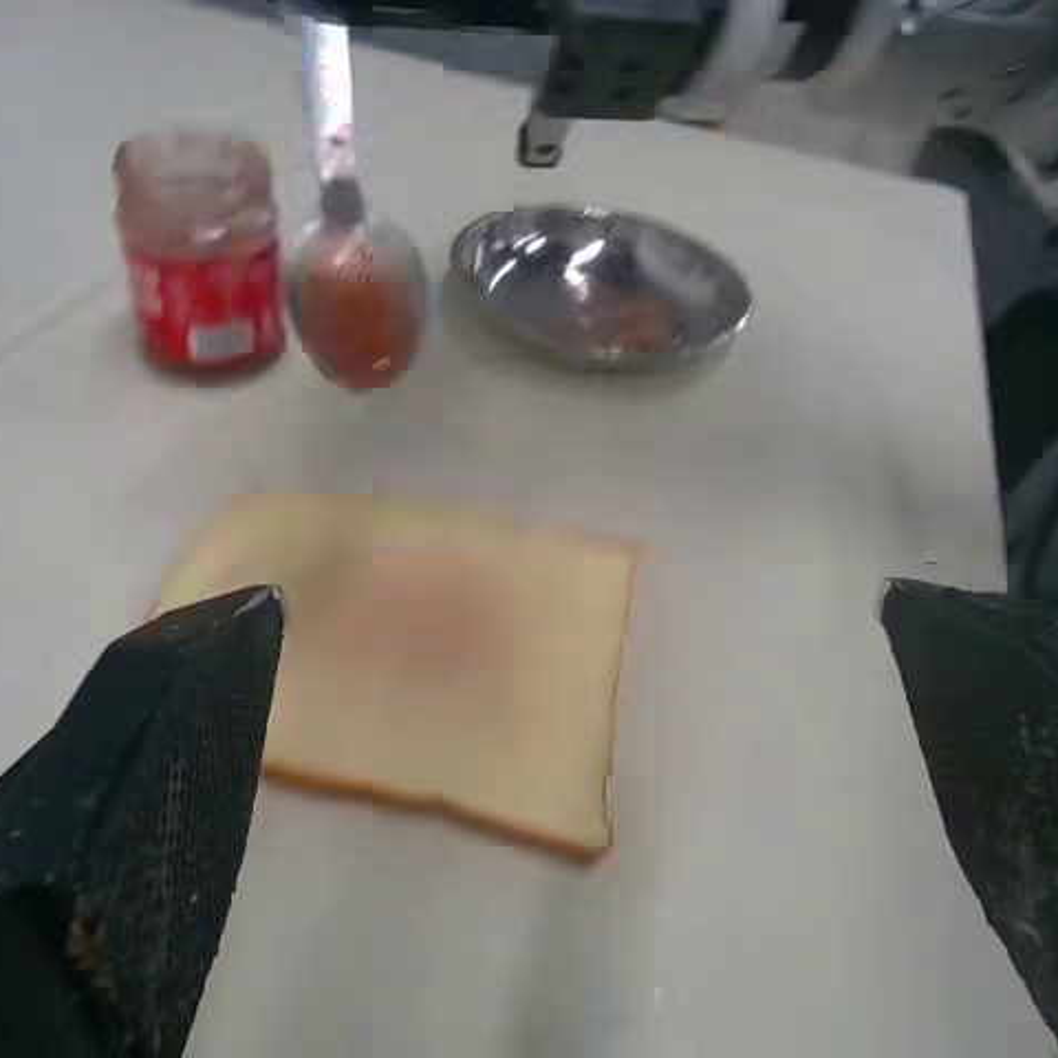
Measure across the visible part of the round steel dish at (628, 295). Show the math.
Real size ≈ 13.5 cm
Edges: (450, 263), (748, 317)
Apparent size = √((748 − 450)² + (317 − 263)²) = 303 px
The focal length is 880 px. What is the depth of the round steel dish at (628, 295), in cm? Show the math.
Depth = focal length × real size ÷ apparent size = 880 × 13.5 ÷ 303 = 39.2 cm
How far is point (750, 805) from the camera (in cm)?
23.1
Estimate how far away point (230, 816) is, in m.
0.081
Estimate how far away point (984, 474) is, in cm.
35.5
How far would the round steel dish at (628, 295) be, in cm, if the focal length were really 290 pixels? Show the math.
Depth = focal length × real size ÷ apparent size = 290 × 13.5 ÷ 303 = 12.9 cm
